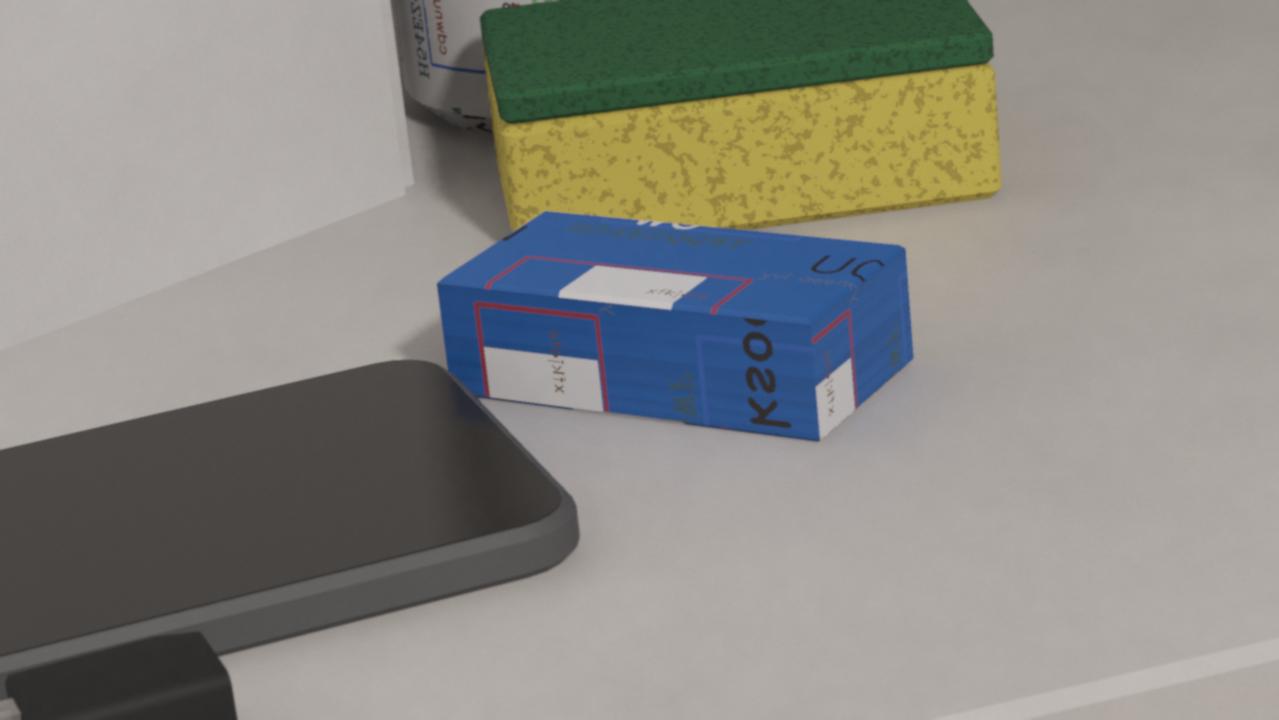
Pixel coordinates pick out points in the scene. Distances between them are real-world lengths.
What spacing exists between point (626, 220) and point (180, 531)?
106mm

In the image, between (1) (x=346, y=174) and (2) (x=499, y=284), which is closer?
(2) (x=499, y=284)

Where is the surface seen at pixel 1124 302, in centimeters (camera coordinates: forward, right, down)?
(54.8, 8.1, -1.0)

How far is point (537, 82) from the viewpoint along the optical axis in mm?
588

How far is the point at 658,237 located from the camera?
0.539 meters

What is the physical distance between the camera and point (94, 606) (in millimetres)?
458

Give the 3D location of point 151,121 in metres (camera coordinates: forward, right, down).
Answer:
(0.592, -0.088, -0.043)

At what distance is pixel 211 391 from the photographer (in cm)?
55.1

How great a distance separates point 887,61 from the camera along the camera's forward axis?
58.8 centimetres

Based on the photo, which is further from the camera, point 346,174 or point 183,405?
point 346,174

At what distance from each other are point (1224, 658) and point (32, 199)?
0.245 m

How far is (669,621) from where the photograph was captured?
1.490 feet

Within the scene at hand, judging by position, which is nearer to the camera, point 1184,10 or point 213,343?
point 213,343

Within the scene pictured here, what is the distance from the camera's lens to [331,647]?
45.7cm

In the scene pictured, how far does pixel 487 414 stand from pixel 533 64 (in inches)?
4.29

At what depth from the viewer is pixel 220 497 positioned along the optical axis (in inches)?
19.24

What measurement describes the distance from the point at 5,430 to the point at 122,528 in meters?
0.070
